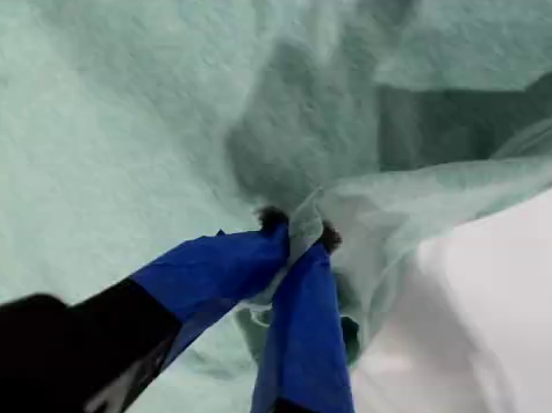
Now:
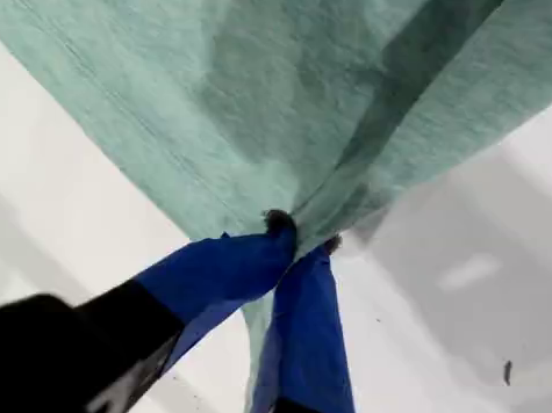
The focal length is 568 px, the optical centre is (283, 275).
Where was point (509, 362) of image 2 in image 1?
out of view
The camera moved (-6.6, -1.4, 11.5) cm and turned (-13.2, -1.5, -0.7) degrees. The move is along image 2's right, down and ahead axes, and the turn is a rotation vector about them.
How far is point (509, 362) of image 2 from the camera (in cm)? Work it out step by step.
Same point in image 1: out of view, so can't triangulate
Depth: about 21.5 cm
